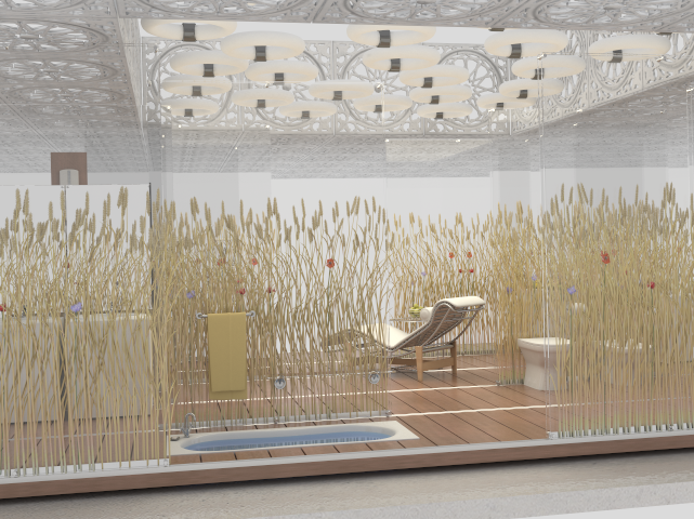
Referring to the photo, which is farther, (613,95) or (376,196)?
(376,196)

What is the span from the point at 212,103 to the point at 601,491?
3.90 meters

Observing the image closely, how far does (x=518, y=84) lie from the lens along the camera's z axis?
10292mm

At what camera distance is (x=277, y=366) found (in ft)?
24.0

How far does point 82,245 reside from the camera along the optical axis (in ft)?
19.2

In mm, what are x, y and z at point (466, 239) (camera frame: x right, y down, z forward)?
(1432, -241, 11495)

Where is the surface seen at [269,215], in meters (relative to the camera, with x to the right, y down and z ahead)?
(-0.59, -0.33, 7.31)

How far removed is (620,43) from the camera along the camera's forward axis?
8.21 meters

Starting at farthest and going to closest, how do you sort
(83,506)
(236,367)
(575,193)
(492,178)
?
(492,178)
(236,367)
(575,193)
(83,506)

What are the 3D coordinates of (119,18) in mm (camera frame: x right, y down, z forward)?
(-1496, -1587, 6355)

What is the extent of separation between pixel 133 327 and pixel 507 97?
6.54 metres

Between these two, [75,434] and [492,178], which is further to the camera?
[492,178]

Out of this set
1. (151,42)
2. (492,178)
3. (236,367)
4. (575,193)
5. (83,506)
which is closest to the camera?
(83,506)

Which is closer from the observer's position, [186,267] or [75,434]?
[75,434]

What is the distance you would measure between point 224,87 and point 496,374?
12.4ft

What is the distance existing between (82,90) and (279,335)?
2442mm

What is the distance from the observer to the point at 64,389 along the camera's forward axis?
5.84 m

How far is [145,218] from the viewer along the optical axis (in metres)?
5.92

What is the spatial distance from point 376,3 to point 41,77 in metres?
2.06

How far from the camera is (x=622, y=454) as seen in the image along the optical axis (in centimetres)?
666

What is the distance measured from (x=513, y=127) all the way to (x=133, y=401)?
15.4ft

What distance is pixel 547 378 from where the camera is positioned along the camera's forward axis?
648cm

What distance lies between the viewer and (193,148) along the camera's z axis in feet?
23.6
